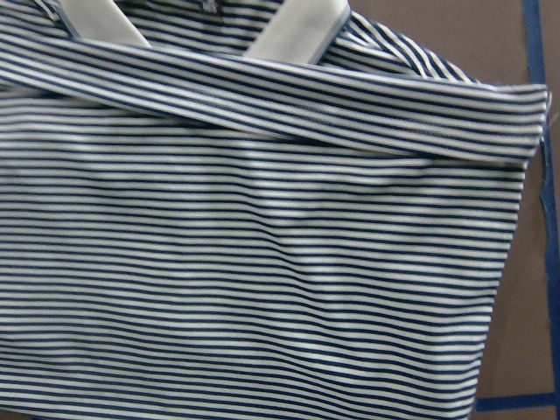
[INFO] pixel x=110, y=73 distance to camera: 27.4cm
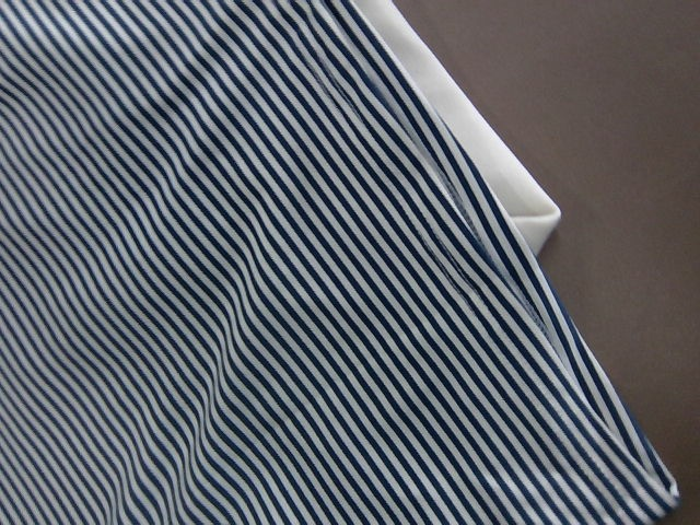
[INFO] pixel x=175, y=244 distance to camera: 24.4cm
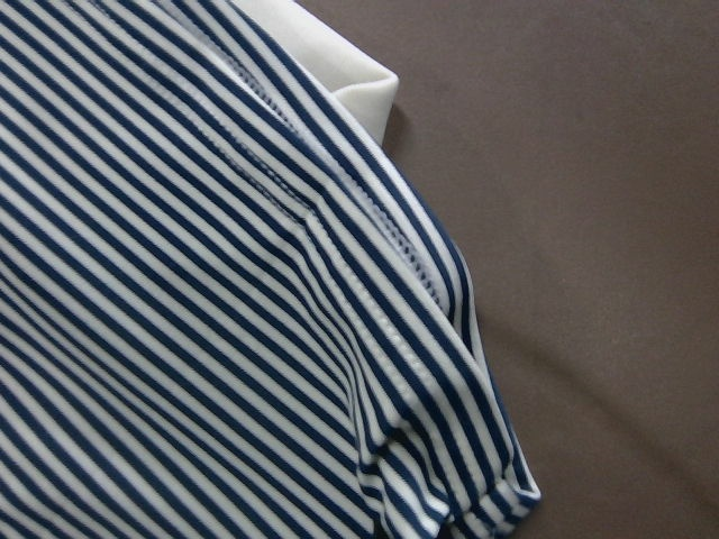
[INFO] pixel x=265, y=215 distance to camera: 16.1cm
